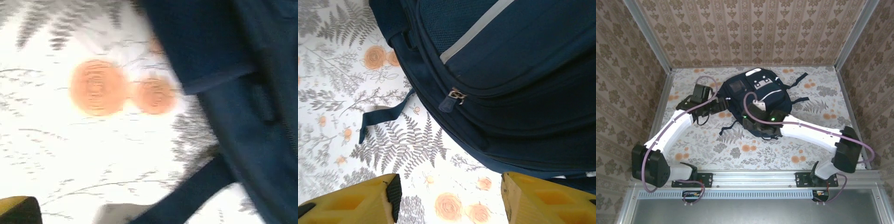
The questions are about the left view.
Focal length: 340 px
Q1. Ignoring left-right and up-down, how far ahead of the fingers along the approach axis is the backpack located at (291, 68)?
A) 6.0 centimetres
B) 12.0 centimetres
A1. B)

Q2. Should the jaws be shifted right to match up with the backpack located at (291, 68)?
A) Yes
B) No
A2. A)

